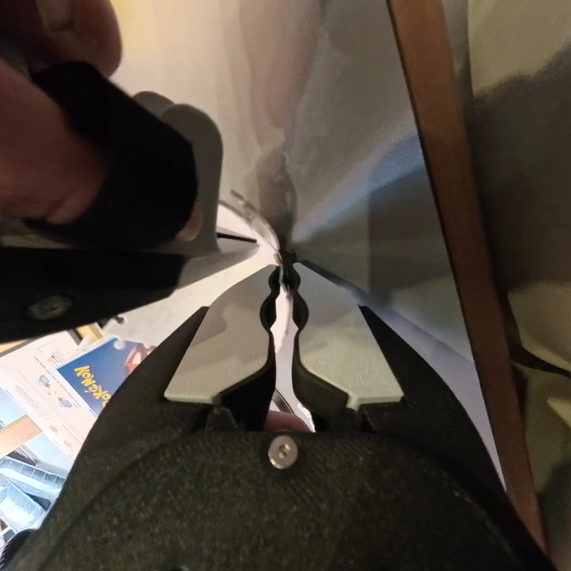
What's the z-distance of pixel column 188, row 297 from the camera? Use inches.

7.3 inches

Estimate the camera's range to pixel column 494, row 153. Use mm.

88 millimeters

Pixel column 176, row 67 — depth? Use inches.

5.1 inches

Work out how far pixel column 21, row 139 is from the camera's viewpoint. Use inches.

1.5 inches

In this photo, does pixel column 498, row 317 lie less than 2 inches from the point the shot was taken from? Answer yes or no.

no

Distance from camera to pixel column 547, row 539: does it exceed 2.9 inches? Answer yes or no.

yes

